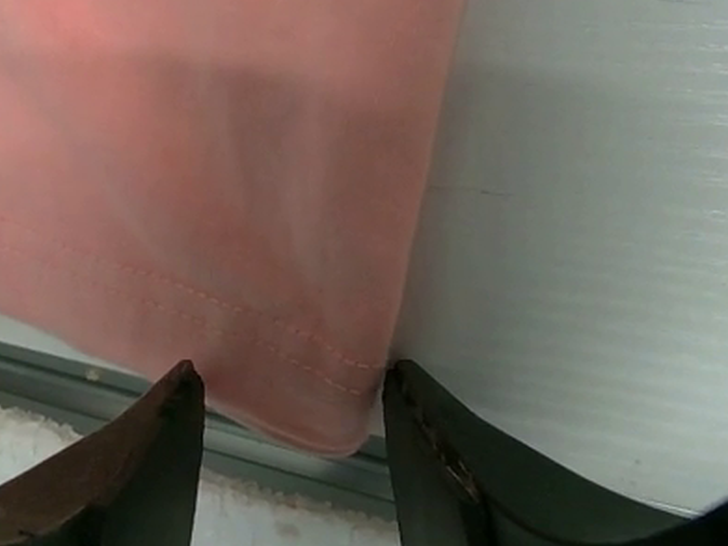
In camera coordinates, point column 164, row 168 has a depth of 5 in.
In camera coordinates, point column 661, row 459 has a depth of 5 in.
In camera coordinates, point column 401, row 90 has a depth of 4 in.
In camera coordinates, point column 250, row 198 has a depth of 5 in.
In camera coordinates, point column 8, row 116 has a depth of 5 in.
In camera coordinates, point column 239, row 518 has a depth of 7 in.
